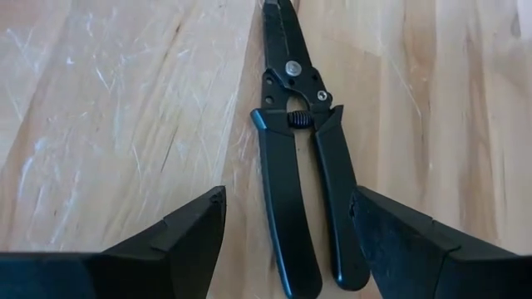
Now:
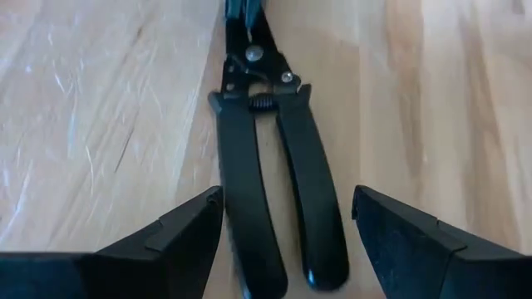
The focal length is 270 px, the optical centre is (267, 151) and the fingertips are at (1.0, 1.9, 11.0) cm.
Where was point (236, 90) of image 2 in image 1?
[275, 104]
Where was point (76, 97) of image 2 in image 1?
[119, 93]
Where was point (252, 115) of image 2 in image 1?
[291, 128]
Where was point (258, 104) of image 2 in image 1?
[297, 121]
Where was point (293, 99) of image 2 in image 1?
[326, 116]
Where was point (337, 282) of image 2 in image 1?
[364, 283]
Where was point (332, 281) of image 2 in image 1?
[359, 282]
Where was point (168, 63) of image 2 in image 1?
[207, 64]
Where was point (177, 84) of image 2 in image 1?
[217, 86]
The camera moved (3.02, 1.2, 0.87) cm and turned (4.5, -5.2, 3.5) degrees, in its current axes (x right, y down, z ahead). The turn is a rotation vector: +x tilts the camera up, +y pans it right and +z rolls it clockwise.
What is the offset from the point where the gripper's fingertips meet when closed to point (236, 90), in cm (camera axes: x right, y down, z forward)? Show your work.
Match in image 1: (275, 104)
Lens distortion: small
With the camera's turn undone = (275, 104) rotated by (-4.5, 5.2, -3.5) degrees = (297, 124)
Parallax in x = 297 - 236 = 61 px
Pixels from centre = 297 - 267 = 30 px
Depth = (focal length * move right - pixels from centre * move ahead) / parallax = (270 * 3.02 - 30 * 0.87) / 61 = (815.4 - 26.1) / 61 = 789.3 / 61 = 12.9 cm
Right of the camera = (x - centre x) * depth / focal length = (236 - 267) * 12.9 / 270 = -1.5 cm
Down from the camera = (y - centre y) * depth / focal length = (90 - 151) * 12.9 / 270 = -2.9 cm
Offset = (right, down, depth) - fingertips = (-1.5, -2.9, 12.9) - (1.0, 1.9, 11.0) = (-2.5, -4.8, 1.9) cm
Is that point where the fingertips would close? no
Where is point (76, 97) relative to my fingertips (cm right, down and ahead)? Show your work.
Match in image 1: (119, 93)
Lens distortion: small
With the camera's turn undone = (119, 93) rotated by (-4.5, 5.2, -3.5) degrees = (149, 125)
Parallax in x = 149 - 76 = 73 px
Pixels from centre = 149 - 267 = -118 px
Depth = (focal length * move right - pixels from centre * move ahead) / parallax = (270 * 3.02 - (-118) * 0.87) / 73 = (815.4 - (-102.66)) / 73 = 918.06 / 73 = 12.6 cm
Right of the camera ≈ -9.1 cm
Down from the camera ≈ -2.6 cm
Offset = (right, down, depth) - fingertips = (-9.1, -2.6, 12.6) - (1.0, 1.9, 11.0) = (-10.1, -4.5, 1.6) cm
Is that point where the fingertips would close? no
